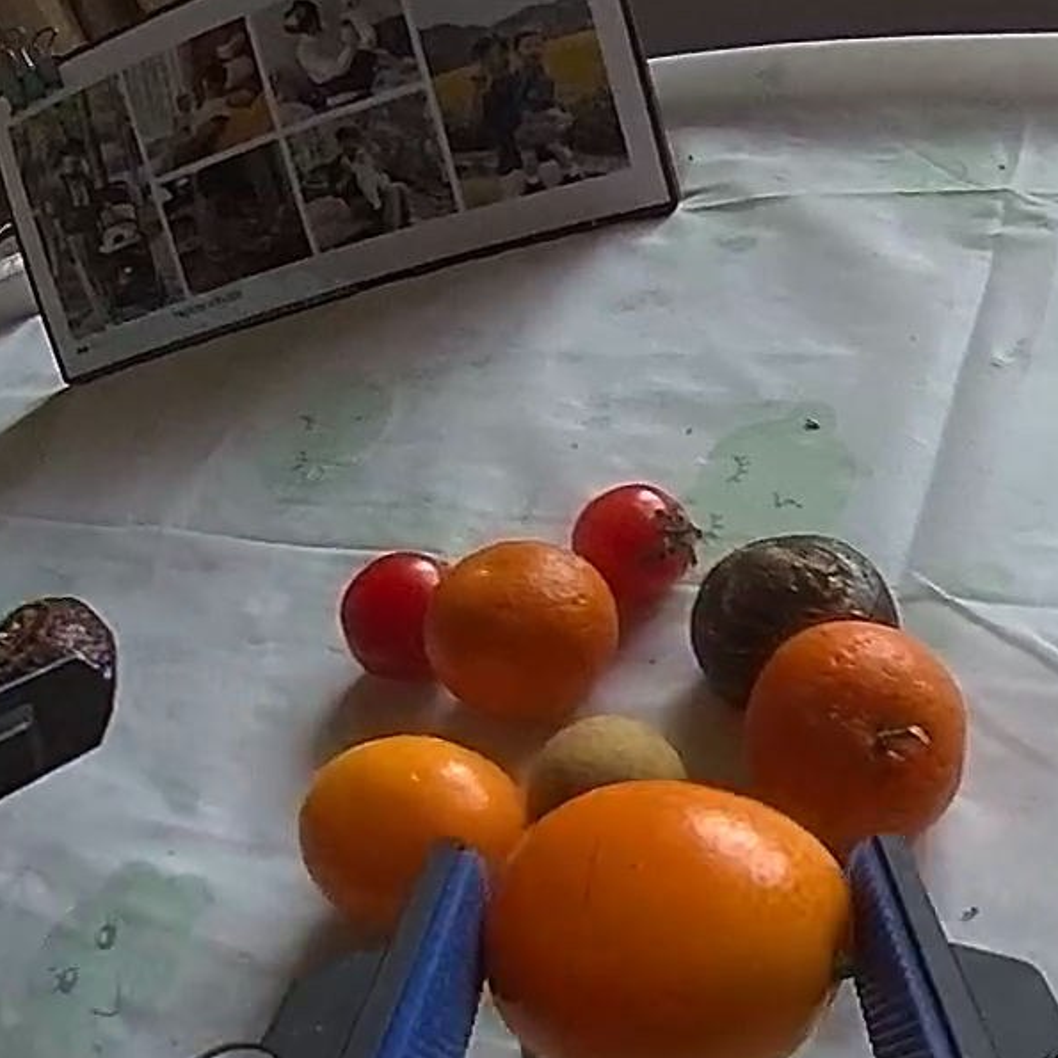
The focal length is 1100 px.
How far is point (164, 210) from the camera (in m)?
0.412
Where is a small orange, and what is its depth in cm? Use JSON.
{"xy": [523, 621], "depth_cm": 21.7}
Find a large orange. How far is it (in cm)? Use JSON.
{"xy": [662, 925], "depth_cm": 10.5}
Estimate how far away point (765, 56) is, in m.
0.434
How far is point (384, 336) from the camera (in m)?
0.384
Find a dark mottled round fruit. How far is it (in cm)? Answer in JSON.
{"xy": [770, 589], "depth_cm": 21.0}
